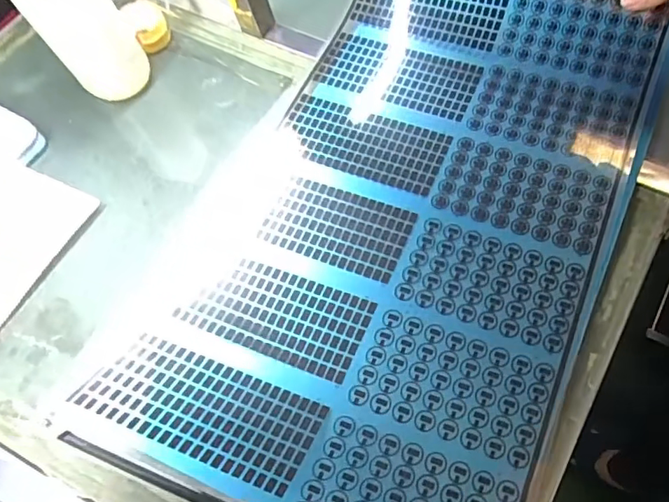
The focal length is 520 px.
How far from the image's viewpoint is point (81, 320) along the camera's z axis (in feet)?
1.70

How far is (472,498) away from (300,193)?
0.33m

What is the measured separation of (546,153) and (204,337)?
37.1cm

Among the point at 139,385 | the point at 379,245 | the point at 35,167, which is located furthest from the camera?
the point at 35,167

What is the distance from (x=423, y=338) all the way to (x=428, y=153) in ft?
0.66

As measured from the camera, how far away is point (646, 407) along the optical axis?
1.12 meters

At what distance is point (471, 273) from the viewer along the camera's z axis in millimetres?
457

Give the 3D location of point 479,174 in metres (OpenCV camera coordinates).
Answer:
(0.148, -0.075, 0.508)

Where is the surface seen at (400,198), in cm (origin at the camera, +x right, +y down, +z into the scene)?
(6.9, -5.1, 51.2)

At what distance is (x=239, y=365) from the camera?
0.45 m

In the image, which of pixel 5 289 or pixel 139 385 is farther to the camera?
pixel 5 289

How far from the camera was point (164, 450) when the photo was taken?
0.40 metres

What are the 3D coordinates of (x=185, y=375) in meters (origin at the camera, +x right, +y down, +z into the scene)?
(-0.117, 0.104, 0.447)

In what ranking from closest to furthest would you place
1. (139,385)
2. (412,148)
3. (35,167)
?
(139,385)
(412,148)
(35,167)

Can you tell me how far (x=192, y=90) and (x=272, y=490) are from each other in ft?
1.53

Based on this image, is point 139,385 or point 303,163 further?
point 303,163

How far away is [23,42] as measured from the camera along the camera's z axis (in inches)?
28.69

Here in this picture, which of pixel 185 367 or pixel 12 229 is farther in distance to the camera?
pixel 12 229

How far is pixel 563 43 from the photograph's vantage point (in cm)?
55.1

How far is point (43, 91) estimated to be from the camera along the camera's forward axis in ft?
2.24

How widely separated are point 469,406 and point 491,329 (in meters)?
0.07

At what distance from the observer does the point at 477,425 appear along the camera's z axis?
1.284 feet

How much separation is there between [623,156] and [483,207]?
15.3cm
